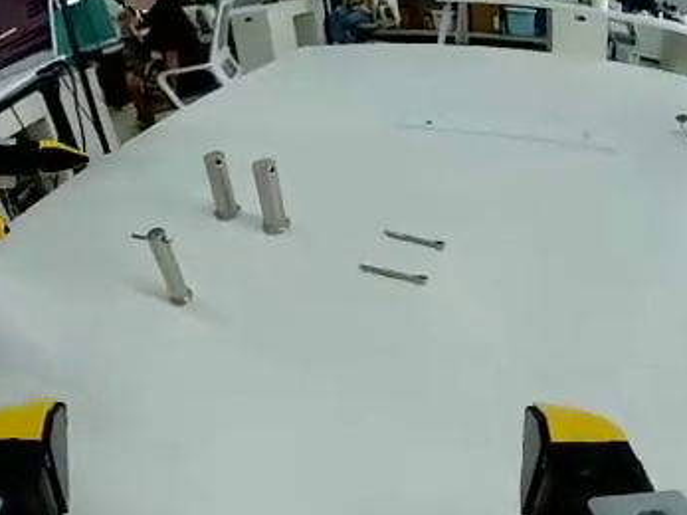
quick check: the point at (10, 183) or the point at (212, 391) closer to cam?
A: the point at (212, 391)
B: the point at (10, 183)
A
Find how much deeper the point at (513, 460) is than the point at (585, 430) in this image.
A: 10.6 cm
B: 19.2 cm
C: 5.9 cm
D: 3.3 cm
A
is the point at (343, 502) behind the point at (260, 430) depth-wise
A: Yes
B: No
B
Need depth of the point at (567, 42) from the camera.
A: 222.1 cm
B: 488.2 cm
A
